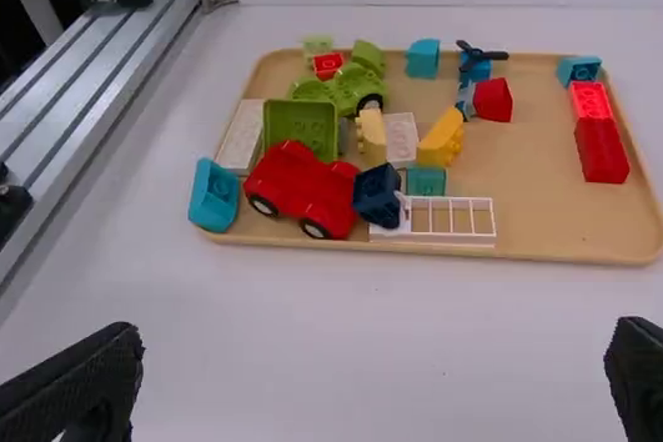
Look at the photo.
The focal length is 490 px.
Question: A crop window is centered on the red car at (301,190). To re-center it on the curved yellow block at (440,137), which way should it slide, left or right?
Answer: right

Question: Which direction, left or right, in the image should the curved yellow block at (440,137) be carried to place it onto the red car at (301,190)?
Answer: left

